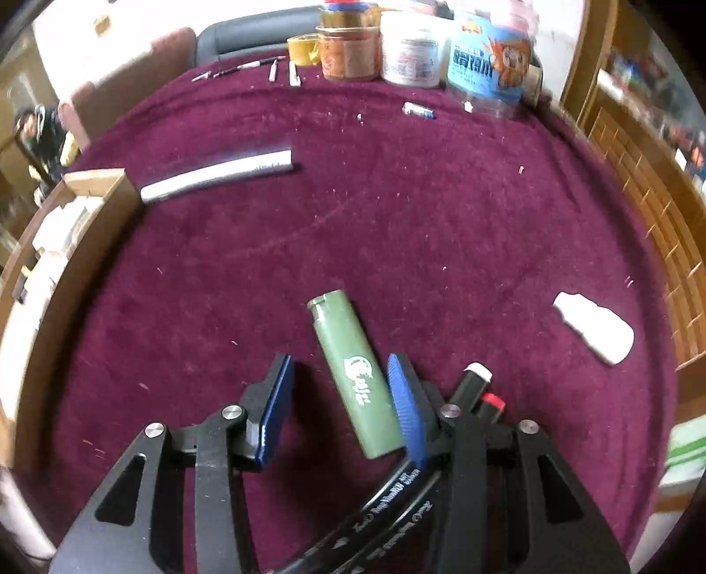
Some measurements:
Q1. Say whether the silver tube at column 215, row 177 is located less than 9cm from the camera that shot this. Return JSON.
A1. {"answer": false}

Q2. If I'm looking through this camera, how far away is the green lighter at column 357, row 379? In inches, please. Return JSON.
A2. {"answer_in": 4.3}

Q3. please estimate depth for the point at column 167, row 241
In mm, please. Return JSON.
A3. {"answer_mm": 168}

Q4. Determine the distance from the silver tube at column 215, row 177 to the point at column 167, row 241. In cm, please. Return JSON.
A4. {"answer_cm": 6.3}

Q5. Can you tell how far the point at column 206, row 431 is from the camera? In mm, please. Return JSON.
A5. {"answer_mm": 60}

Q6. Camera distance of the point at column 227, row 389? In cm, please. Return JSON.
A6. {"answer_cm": 12.1}

